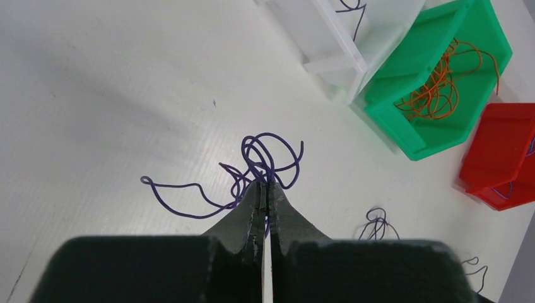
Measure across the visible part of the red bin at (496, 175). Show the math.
Physical size ~ 19.5 cm
Opposite edges: (497, 103), (497, 209)
Size in pixels = 209 - 103 = 106 px
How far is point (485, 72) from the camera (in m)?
0.357
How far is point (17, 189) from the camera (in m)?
0.223
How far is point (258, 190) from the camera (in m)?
0.124
